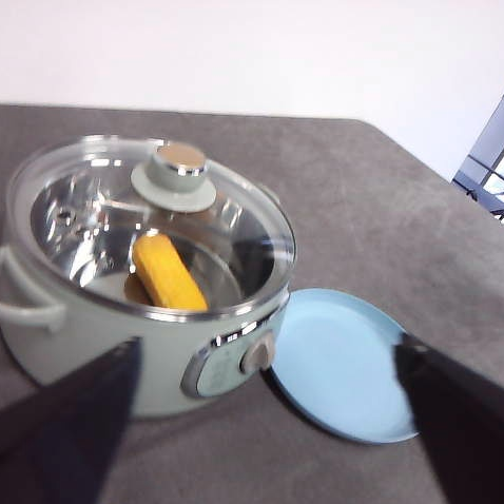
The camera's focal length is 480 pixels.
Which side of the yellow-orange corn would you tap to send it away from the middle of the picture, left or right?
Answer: right
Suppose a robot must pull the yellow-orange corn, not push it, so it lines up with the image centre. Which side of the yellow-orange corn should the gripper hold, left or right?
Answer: right
